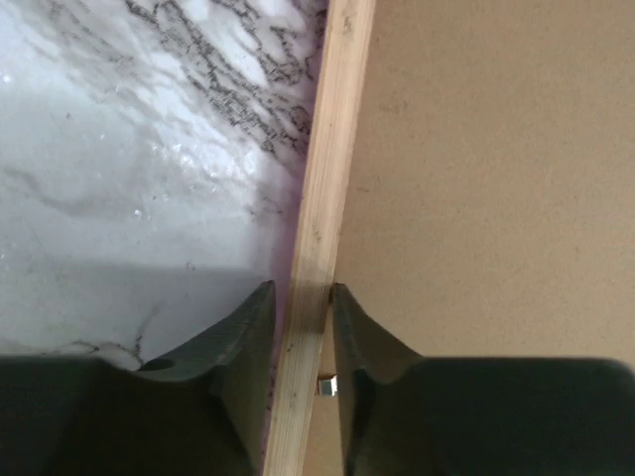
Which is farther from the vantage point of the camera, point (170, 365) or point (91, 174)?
point (91, 174)

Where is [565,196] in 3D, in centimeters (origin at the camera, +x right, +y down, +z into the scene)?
(10.6, -2.0, 16.7)

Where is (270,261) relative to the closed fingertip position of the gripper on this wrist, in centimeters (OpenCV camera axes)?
(-1.3, -1.2, 0.4)

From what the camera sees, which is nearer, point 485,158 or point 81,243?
point 81,243

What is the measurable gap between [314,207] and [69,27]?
0.088 meters

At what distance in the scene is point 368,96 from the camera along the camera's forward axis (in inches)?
5.87

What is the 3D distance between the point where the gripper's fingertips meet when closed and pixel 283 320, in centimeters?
1.5

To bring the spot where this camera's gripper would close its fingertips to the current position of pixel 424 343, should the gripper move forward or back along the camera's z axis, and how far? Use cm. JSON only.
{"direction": "forward", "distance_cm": 1.9}

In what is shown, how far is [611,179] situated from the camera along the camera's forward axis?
0.170 metres

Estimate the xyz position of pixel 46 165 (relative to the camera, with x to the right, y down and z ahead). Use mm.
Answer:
(-74, -21, 104)

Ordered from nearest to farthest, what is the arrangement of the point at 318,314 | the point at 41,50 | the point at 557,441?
the point at 557,441 < the point at 41,50 < the point at 318,314

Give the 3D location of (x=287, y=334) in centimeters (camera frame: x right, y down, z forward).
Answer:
(-1.3, 3.5, 14.8)

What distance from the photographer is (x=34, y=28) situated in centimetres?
9.7

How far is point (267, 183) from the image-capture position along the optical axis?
0.477 ft

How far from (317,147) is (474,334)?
0.107m

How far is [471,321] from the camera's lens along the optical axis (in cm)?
17.0

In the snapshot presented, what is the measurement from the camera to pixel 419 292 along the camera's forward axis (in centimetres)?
16.4

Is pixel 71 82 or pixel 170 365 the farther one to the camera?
pixel 71 82

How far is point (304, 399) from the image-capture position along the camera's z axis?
153 millimetres

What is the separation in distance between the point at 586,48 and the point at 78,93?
7.45 inches

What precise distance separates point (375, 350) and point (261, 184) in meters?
0.083

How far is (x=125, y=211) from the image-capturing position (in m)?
0.118

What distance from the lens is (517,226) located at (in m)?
0.166

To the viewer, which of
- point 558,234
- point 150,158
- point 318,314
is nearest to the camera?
point 150,158

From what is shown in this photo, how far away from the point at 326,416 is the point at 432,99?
13.7 centimetres

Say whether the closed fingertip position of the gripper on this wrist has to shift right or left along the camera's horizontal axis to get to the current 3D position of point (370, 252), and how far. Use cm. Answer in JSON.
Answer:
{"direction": "right", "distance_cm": 2.7}
